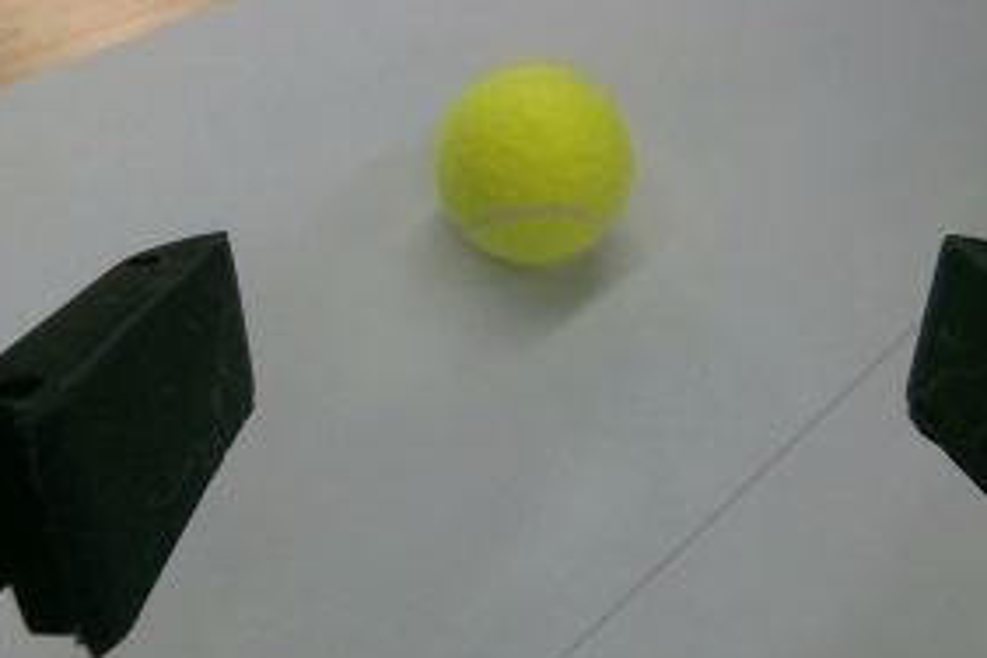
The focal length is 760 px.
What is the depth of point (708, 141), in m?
0.320
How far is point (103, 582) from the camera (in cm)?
6.9
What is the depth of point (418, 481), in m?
0.228
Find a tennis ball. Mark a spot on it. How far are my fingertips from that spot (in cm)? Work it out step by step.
Where the fingertips would meet: pixel (565, 303), depth ≈ 10.8 cm
Tennis ball: pixel (533, 141), depth ≈ 22.7 cm
Ahead = object depth - fingertip depth = 22.7 - 10.8 = 11.9 cm
Right of the fingertips ≈ -0.4 cm
Down from the fingertips ≈ -5.4 cm
Total distance = √(ahead² + right² + down²) = √(11.9² + (-0.4)² + (-5.4)²) = 13.1 cm
